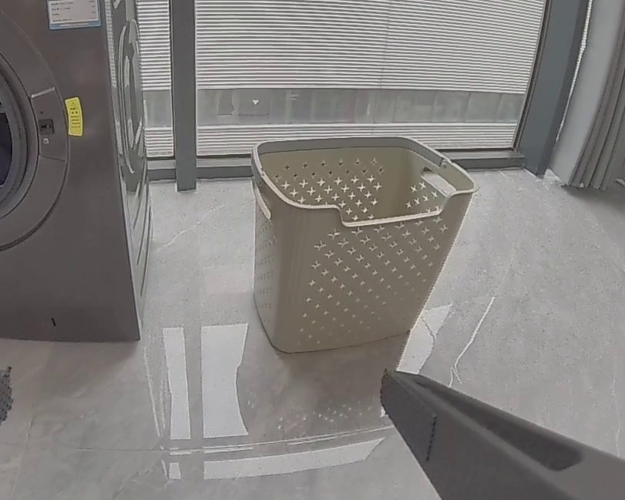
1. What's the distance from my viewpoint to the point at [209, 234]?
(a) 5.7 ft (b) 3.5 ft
(b) 3.5 ft
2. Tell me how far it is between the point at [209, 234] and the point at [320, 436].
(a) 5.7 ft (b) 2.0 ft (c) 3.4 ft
(b) 2.0 ft
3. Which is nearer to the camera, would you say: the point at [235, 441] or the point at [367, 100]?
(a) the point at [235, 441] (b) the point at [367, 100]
(a) the point at [235, 441]
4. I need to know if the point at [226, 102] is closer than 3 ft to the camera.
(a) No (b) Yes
(a) No
